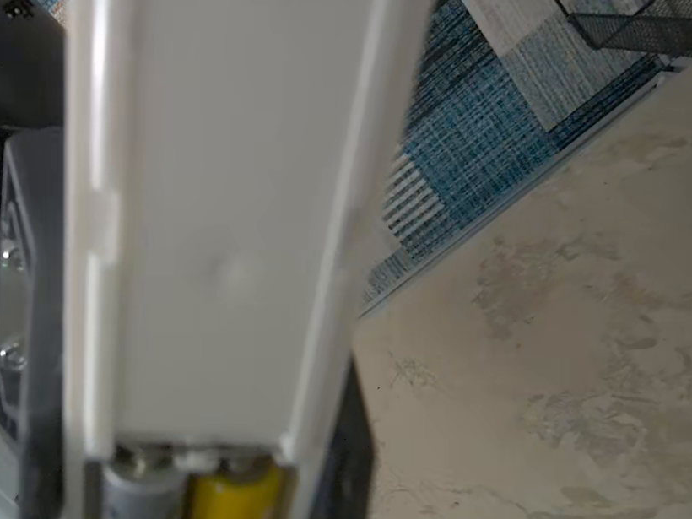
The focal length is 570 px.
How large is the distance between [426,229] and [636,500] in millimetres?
429

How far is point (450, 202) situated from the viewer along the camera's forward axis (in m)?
0.803

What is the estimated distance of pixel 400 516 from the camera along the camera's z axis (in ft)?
1.634

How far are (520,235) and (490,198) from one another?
155 millimetres

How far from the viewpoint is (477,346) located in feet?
1.934

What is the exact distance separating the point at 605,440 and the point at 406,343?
21.7cm

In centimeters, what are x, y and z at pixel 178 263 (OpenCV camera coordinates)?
(-1.5, 0.0, 5.1)

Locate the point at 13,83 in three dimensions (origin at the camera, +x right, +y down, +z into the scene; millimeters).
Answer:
(-114, -58, 174)

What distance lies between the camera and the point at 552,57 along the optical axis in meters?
0.774

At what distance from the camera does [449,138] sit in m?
0.774

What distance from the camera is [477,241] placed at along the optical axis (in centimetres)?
70.3

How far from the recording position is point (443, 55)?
0.737 metres

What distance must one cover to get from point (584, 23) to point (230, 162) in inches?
25.99

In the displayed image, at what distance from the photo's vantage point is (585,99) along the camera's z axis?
2.633ft

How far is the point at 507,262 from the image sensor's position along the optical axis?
648mm

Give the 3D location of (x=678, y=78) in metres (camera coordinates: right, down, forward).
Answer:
(0.315, -0.174, 0.706)

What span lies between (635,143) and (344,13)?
26.89 inches
